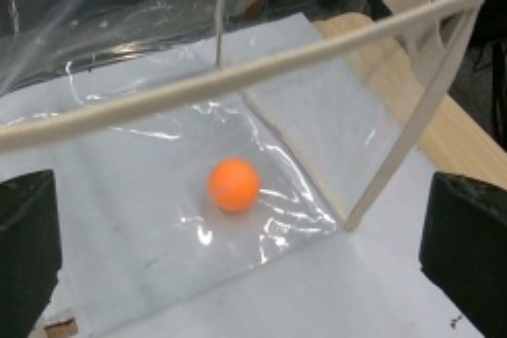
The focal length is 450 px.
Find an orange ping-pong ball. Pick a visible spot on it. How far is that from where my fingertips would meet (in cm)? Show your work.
Where the fingertips would meet: pixel (238, 192), depth ≈ 11.2 cm
Orange ping-pong ball: pixel (231, 186), depth ≈ 34.1 cm
Ahead = object depth - fingertip depth = 34.1 - 11.2 = 22.9 cm
Right of the fingertips ≈ 1.3 cm
Down from the fingertips ≈ 0.9 cm
Total distance = √(ahead² + right² + down²) = √(22.9² + 1.3² + 0.9²) = 23.0 cm
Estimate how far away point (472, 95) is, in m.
1.368
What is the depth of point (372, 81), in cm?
45.2
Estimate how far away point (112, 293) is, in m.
0.315
